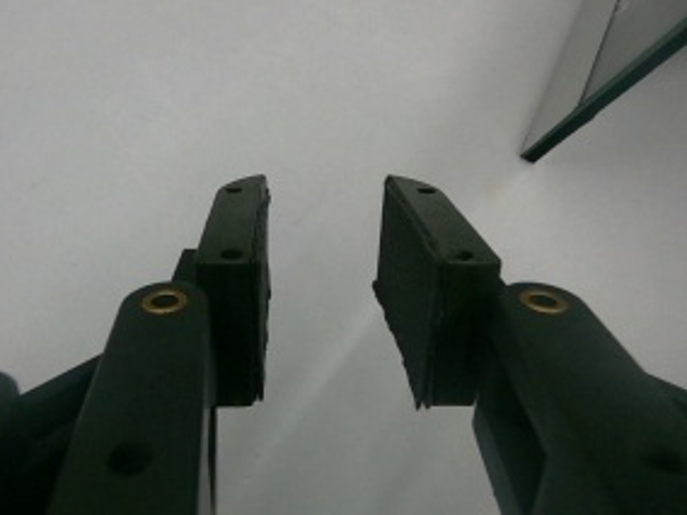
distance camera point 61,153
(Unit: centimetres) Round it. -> 17 centimetres.
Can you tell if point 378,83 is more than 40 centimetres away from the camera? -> No.
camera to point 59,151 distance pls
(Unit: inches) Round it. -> 7 inches.
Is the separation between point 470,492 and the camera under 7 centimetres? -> No.
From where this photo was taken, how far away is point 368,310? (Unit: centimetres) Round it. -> 16 centimetres.
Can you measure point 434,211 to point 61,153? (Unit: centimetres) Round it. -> 14 centimetres.
